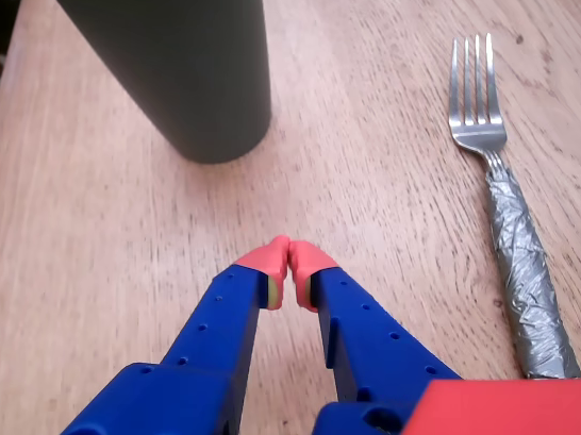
depth from camera for the spot at 223,159
12.3 inches
Give the depth of the spot at 262,79 relative to the camera.
11.0 inches
I want to know how far the spot at 512,304 is from the camera.
9.6 inches
Guess how far the spot at 419,325 is from the lens.
9.9 inches
